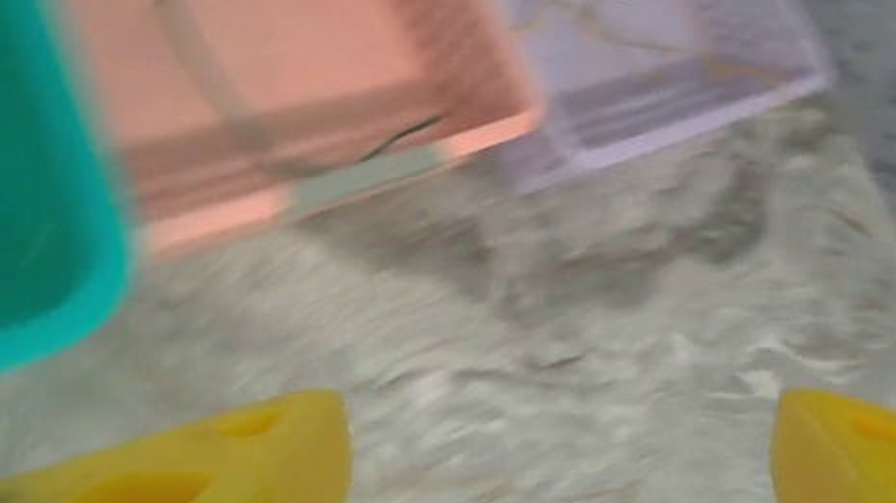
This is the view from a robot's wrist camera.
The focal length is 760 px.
In the photo, the teal basket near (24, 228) is found to the left of the gripper.
Along the gripper's pointing direction, the teal basket lies ahead of the fingertips by 19cm.
